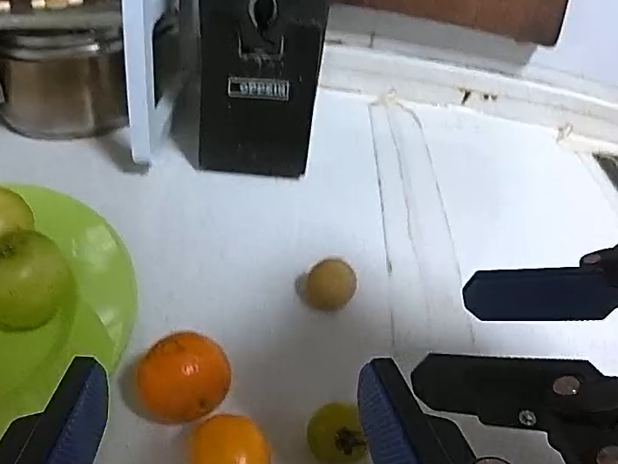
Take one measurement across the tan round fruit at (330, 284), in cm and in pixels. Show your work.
Real size ≈ 3.3 cm
Opposite edges: (303, 303), (353, 269)
Apparent size = √((353 - 303)² + (303 - 269)²) = 60 px
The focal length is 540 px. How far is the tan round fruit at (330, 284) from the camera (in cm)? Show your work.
Distance = focal length × real size / apparent size = 540 × 3.3 / 60 = 29.7 cm
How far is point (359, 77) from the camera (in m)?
0.52
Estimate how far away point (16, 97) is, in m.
0.41
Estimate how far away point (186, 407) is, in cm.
21.9
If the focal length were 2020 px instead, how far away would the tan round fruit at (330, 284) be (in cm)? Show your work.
Distance = focal length × real size / apparent size = 2020 × 3.3 / 60 = 111.1 cm
